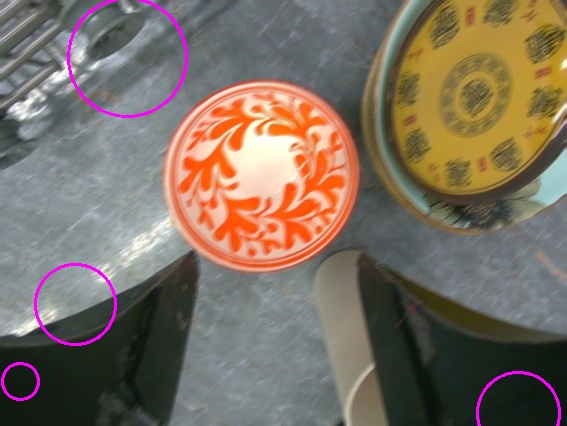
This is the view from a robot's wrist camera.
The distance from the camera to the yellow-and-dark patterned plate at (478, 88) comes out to twenty-four centimetres.
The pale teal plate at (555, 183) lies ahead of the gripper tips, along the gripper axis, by eleven centimetres.
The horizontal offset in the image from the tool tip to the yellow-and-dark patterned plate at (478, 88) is fourteen centimetres right.
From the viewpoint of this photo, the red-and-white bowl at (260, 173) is twenty-five centimetres away.
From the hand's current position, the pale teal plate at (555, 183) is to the right.
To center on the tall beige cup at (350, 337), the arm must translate right.
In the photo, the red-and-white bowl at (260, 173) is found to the left of the gripper.
